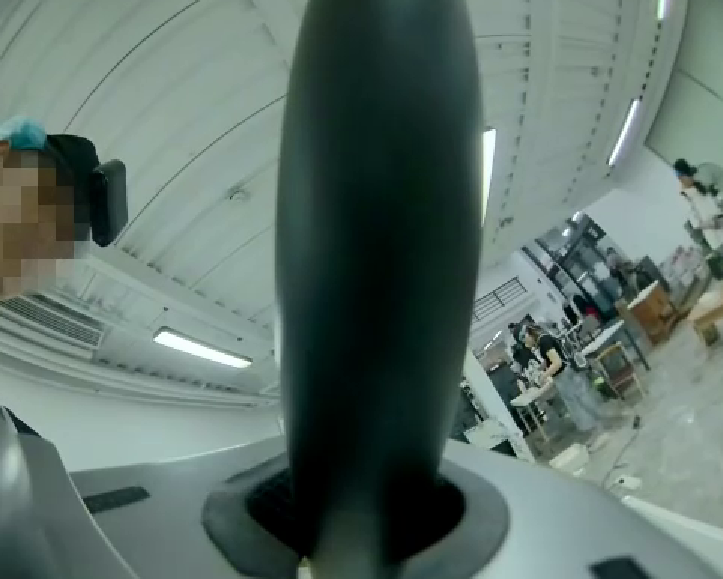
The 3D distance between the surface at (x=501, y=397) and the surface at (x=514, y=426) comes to 74 cm.
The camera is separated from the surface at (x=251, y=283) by 199 cm.
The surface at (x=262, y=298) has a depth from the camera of 220 cm.
